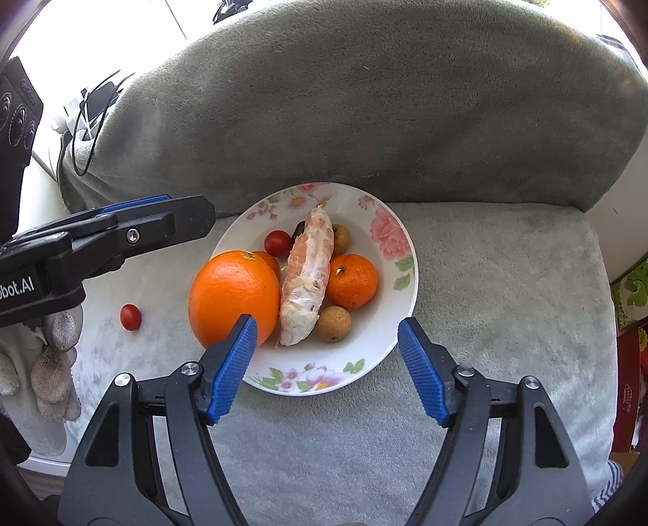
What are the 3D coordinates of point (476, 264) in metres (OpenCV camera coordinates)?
(0.125, 0.007, 0.181)

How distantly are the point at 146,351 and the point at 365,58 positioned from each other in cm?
34.4

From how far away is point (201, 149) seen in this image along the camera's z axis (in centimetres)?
17.6

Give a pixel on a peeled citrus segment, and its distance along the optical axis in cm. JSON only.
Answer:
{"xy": [307, 278], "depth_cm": 15.8}

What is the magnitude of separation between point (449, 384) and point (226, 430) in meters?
0.192

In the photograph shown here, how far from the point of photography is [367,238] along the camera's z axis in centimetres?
20.0

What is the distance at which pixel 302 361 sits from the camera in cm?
16.7

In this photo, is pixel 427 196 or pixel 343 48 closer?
pixel 343 48

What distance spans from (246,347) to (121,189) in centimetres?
30.9

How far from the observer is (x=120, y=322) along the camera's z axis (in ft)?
0.831

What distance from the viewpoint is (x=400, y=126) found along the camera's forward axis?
6.07 inches

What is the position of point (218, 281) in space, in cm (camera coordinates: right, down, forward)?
(-6.4, 1.6, 13.9)

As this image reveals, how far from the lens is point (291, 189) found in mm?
227

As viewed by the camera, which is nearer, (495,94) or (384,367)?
(495,94)

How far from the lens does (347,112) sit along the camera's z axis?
0.151 meters

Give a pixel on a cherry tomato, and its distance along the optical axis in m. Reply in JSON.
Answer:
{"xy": [279, 242], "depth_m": 0.214}

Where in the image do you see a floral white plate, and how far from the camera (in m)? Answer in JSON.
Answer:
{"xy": [364, 356], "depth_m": 0.149}

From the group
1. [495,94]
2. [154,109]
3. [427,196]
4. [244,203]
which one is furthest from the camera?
[244,203]

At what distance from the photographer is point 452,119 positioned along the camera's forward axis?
138 mm

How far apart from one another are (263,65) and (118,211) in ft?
0.400
